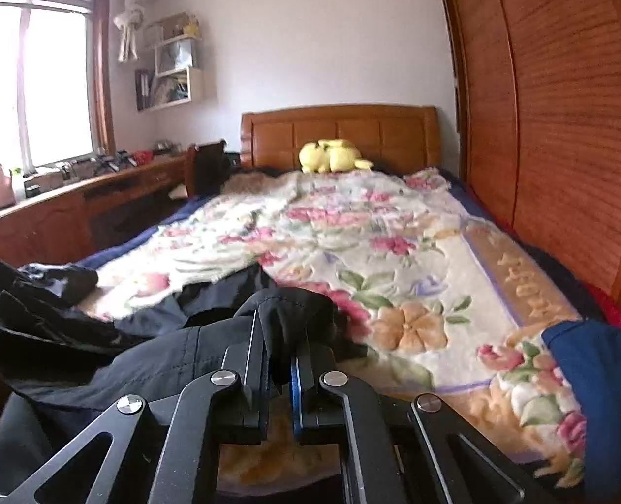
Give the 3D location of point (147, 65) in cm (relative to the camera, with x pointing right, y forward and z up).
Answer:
(-132.6, 193.0, 156.7)

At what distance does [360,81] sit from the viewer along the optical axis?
6.394 feet

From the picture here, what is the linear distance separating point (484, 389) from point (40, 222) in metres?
1.69

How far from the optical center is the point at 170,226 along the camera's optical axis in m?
1.21

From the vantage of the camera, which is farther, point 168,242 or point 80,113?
point 80,113

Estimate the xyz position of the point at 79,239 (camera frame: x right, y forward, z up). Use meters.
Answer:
(-1.209, 1.273, 0.055)

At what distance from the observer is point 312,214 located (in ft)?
4.30

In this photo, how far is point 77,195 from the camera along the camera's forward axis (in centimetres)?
123.0

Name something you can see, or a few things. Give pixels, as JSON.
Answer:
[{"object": "black garment", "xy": [162, 350]}]

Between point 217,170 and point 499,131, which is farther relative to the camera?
point 217,170

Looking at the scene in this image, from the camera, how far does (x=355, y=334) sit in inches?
20.83

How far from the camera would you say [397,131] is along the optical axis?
1.97 m

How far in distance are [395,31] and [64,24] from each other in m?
2.48

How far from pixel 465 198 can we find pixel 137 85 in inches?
99.93

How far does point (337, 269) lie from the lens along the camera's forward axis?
788 millimetres

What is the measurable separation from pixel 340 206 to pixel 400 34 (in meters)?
1.51

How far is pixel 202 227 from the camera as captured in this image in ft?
3.88

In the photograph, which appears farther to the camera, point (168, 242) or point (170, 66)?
point (170, 66)
